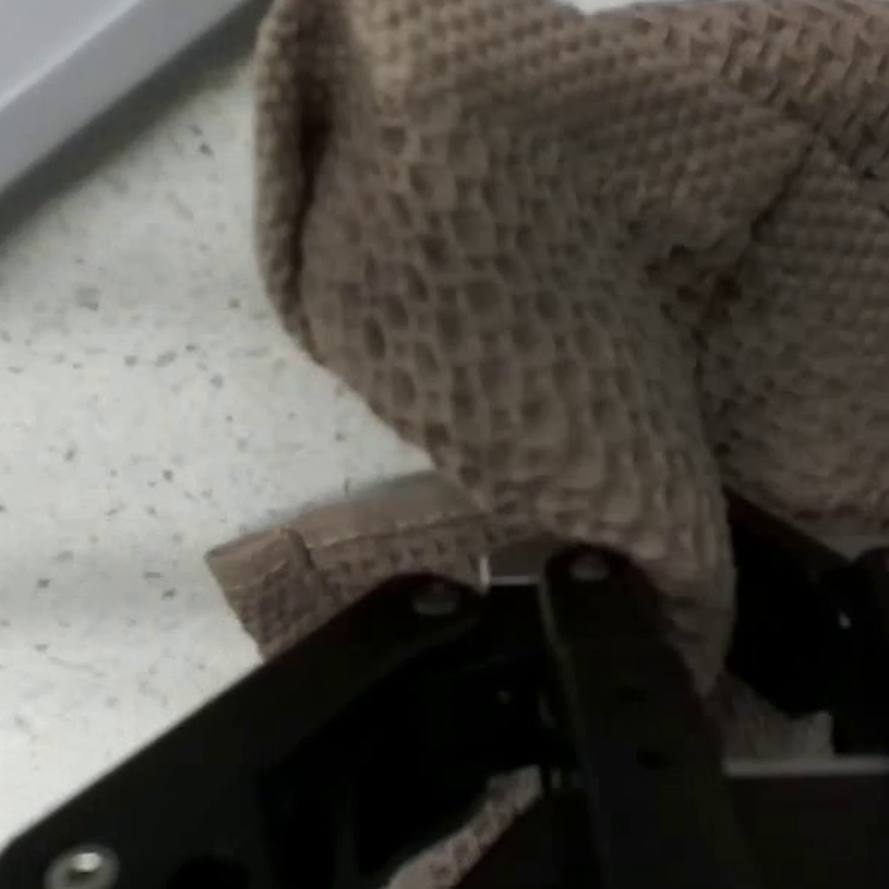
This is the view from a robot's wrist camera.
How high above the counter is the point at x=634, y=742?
11.7 centimeters
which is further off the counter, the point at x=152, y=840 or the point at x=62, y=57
the point at x=152, y=840
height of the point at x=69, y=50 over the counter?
1.5 centimeters
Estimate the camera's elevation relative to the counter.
17.7 centimeters
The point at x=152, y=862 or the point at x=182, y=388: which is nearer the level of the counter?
the point at x=182, y=388
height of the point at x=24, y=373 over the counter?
0.0 centimeters
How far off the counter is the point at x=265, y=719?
10.3 centimeters
